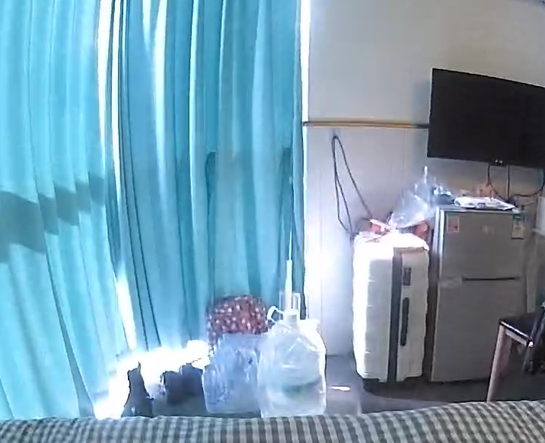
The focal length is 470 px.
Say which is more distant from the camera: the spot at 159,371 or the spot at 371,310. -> spot at 159,371
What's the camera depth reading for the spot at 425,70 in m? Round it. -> 2.1
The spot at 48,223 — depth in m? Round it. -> 1.5
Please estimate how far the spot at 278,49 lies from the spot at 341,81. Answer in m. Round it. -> 0.3
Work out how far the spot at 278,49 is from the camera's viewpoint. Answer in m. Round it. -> 2.2
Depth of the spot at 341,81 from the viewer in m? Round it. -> 2.1
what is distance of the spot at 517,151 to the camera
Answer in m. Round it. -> 2.1
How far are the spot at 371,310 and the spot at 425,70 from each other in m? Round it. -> 1.2
